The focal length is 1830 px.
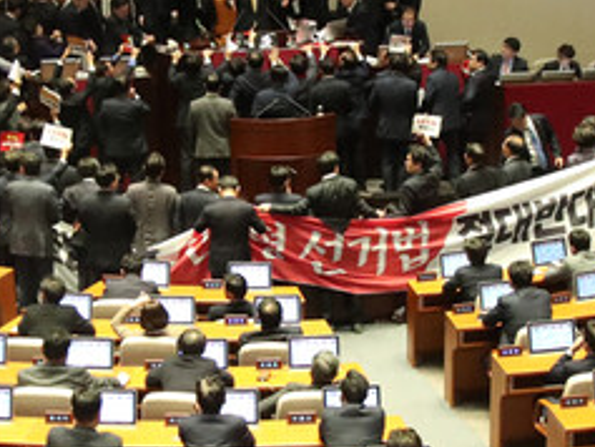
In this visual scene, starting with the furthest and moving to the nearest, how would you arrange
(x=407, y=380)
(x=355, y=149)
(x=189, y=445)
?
(x=355, y=149)
(x=407, y=380)
(x=189, y=445)

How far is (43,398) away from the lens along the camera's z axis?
421 inches

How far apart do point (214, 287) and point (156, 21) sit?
19.0ft

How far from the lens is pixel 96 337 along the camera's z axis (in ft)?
39.8

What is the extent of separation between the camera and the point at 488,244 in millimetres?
13546

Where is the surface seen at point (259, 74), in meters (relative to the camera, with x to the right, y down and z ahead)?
(-0.36, -1.40, 17.18)

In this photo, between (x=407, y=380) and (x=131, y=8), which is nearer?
(x=407, y=380)

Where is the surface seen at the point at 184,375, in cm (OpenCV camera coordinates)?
(-68, 91, 1104)

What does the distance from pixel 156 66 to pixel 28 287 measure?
386 cm

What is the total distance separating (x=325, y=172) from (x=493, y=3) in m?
7.03

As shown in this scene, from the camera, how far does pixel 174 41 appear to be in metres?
18.3

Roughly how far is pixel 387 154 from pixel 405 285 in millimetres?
2928

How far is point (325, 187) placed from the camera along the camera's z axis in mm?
14504

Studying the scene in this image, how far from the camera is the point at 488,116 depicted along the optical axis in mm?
17835

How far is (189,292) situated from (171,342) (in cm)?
152

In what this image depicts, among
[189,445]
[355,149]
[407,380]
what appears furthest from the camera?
[355,149]

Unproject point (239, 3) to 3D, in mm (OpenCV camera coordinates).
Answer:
(-591, -2245, 18661)

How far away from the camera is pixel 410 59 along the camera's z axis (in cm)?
1752

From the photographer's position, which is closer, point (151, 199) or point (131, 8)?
point (151, 199)

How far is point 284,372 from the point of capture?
11.6m

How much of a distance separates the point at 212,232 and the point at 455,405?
8.39ft

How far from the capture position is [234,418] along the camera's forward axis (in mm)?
10051

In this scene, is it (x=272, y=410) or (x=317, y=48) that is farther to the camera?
(x=317, y=48)
